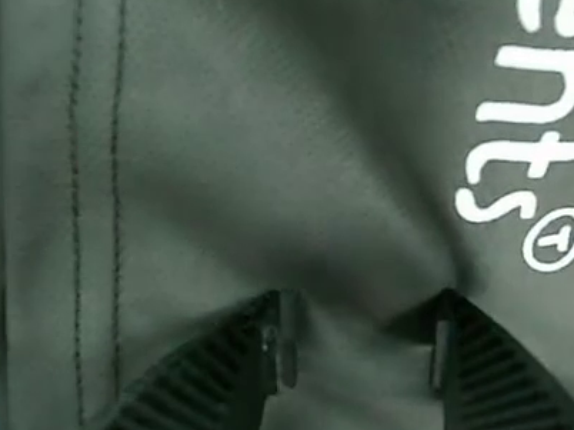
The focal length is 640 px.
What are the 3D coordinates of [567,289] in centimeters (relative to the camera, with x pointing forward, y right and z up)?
(12.8, 5.7, -1.5)

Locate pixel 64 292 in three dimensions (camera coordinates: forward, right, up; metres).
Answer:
(0.121, -0.040, -0.014)

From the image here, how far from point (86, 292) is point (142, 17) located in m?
0.05

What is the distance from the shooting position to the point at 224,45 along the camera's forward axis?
0.347 ft

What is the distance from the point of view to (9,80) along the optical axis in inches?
4.21

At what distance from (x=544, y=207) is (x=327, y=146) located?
0.04m

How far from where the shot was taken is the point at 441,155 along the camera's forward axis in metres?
0.12

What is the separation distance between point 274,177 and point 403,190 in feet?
0.08

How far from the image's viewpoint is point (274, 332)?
0.388 ft

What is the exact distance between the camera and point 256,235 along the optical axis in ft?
0.39

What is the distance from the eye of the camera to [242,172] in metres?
0.11

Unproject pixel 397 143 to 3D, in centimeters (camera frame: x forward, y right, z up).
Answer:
(11.4, 2.0, 1.3)

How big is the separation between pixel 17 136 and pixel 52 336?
38 millimetres

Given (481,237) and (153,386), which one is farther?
(481,237)

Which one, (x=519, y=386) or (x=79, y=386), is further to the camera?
(x=79, y=386)

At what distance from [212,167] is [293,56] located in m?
0.02

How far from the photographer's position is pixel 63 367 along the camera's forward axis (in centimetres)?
12.5

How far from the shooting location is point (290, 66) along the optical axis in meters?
0.11

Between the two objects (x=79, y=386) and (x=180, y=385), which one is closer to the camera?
(x=180, y=385)

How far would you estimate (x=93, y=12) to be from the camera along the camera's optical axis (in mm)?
103
